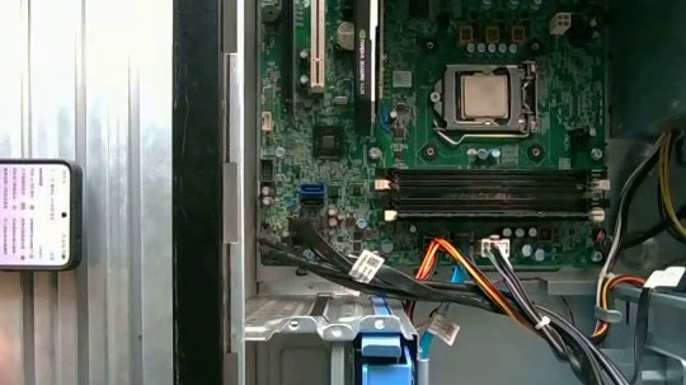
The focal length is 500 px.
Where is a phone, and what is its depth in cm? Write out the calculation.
Position in the image: (15, 207)
Edge pixels: (17, 160), (17, 270)
Size in the image = 270 − 160 = 110 px
Actual size ≈ 7.8 cm
Distance from the camera = focal length × actual size ÷ size in the image = 500 × 7.8 ÷ 110 = 35.5 cm
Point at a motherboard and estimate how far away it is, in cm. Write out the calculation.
Position in the image: (432, 61)
Edge pixels: (261, 95), (604, 95)
Size in the image = 604 − 261 = 343 px
Actual size ≈ 24.3 cm
Distance from the camera = focal length × actual size ÷ size in the image = 500 × 24.3 ÷ 343 = 35.4 cm
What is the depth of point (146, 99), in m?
0.368
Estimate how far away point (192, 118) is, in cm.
19.4
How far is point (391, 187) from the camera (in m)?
0.340
